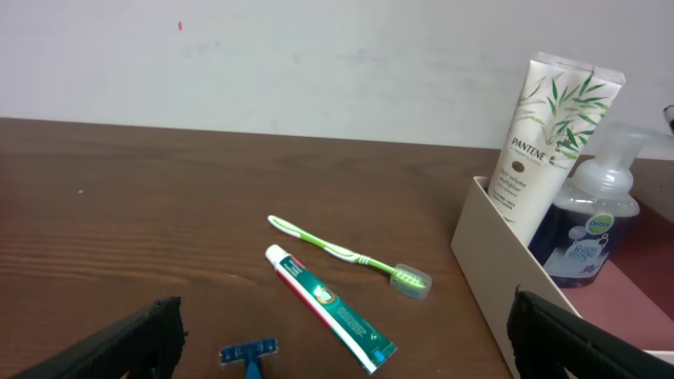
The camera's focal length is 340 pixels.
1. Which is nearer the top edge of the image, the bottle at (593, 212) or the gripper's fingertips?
the bottle at (593, 212)
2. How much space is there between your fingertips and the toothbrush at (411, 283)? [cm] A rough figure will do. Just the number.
24
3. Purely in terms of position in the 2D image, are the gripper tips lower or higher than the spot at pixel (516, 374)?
higher
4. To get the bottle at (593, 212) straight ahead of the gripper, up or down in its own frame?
down
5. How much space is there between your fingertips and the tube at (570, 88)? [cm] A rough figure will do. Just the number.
25
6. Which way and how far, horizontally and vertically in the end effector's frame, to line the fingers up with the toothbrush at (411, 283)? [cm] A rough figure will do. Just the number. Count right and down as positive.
(7, 15)
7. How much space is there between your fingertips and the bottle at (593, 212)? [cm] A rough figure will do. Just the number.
30
